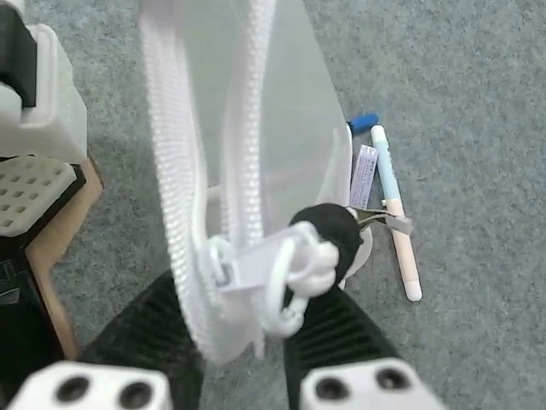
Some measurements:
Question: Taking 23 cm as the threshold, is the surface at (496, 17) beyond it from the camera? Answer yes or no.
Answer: Yes.

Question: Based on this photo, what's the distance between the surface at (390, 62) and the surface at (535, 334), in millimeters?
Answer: About 256 mm, straight-line.

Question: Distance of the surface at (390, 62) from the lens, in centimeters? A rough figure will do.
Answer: About 34 cm from the camera.

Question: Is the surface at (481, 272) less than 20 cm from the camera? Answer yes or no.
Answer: No.

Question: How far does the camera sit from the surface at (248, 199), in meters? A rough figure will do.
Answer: Roughly 0.09 m from the viewpoint.

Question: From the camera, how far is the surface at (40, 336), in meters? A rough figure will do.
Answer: Maybe 0.24 m.

